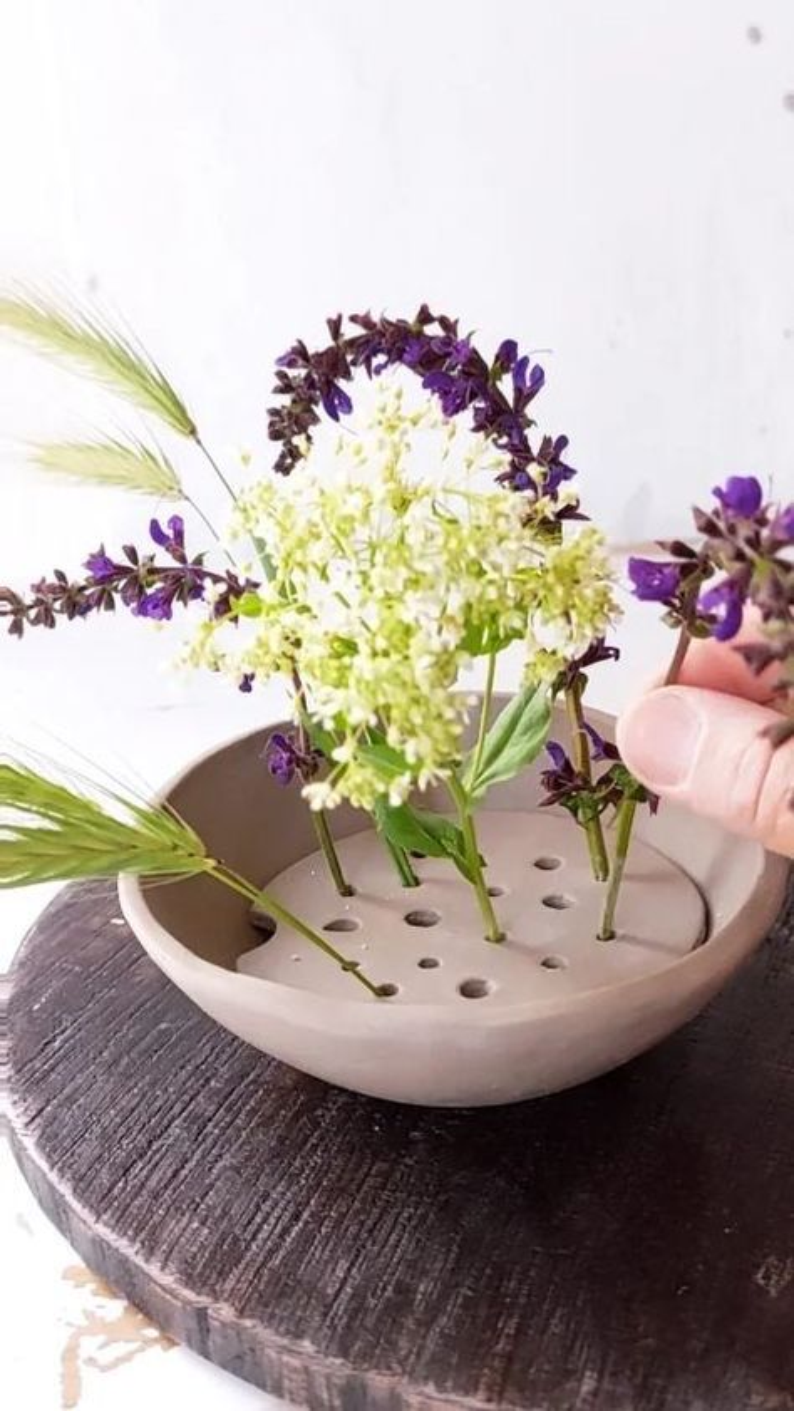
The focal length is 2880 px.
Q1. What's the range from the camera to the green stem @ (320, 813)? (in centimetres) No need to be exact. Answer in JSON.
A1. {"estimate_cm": 74}

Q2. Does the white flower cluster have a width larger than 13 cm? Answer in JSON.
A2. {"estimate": false}

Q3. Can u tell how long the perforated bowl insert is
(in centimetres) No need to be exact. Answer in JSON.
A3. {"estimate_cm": 11}

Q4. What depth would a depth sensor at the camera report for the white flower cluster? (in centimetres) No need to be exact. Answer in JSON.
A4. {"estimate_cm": 61}

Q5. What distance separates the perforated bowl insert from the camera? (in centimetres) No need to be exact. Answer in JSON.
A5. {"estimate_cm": 72}

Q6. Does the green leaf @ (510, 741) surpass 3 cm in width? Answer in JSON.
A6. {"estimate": false}

